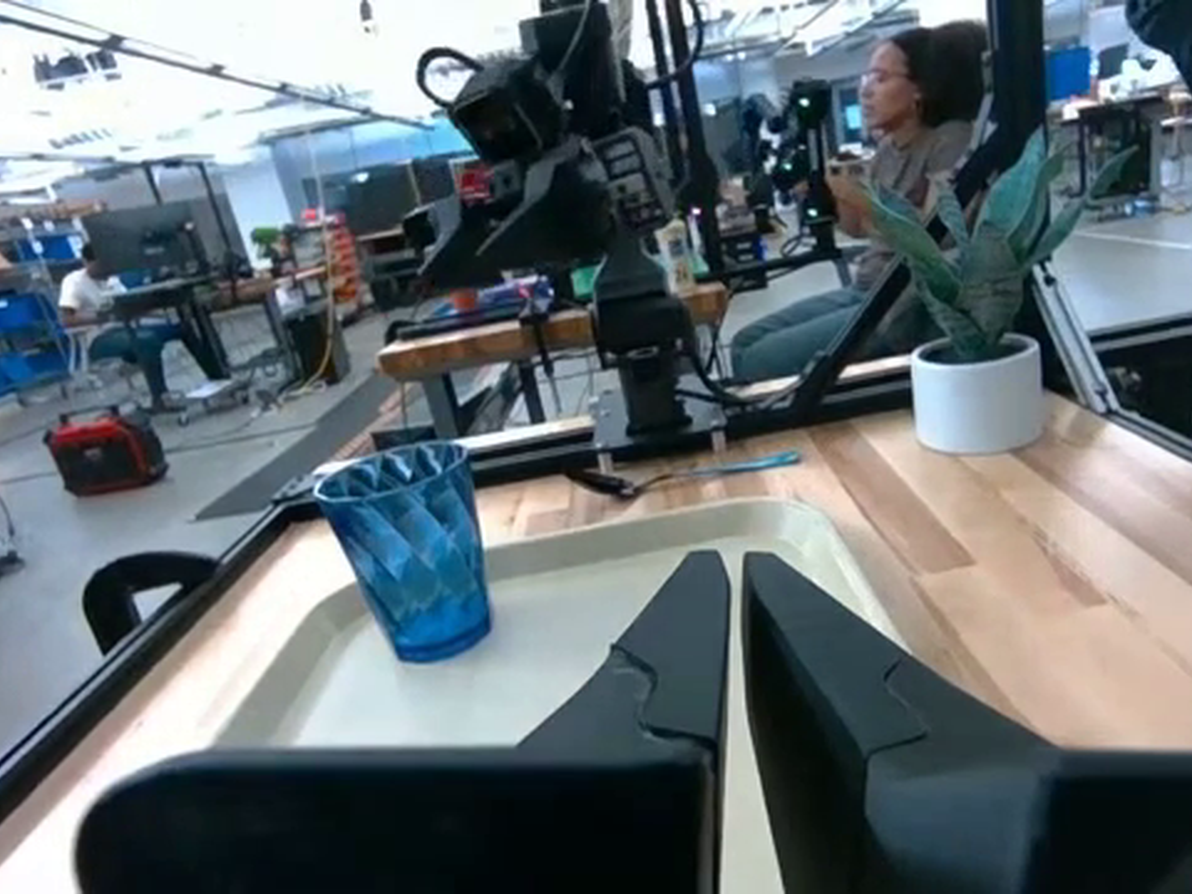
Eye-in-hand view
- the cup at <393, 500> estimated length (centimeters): 12.7
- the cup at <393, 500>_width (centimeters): 7.4
